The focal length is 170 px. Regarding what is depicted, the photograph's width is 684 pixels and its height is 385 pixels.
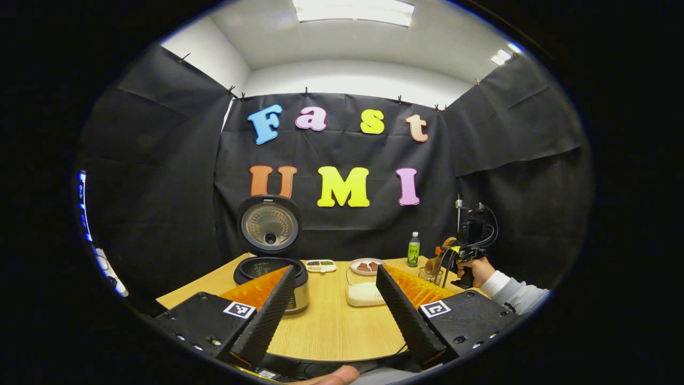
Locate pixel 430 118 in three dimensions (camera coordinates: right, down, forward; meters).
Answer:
(0.808, -0.767, 1.217)

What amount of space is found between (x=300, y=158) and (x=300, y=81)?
866 millimetres

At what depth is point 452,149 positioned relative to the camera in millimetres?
1216

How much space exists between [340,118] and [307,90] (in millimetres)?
444

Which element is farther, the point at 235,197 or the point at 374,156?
the point at 374,156

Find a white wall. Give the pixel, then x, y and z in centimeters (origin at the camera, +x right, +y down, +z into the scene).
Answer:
(352, 80), at (11.8, -119.2, 122.6)

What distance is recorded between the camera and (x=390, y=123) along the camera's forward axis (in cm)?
119.9

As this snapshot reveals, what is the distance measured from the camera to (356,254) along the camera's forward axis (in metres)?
1.050

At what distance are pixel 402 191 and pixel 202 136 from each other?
1.445 meters

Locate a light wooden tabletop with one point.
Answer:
(331, 326)

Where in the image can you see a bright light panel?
(352, 10)

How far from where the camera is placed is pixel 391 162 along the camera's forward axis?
3.797 feet

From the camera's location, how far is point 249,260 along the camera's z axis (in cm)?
46.4

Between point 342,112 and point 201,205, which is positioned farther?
point 342,112

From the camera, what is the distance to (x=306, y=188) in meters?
1.064

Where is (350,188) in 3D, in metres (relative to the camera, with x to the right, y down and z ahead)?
(0.070, -0.048, 1.105)

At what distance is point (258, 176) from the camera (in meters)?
1.012

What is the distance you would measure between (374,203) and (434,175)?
21.36 inches

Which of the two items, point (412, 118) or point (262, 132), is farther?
point (412, 118)

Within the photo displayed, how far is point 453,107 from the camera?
43.55 inches
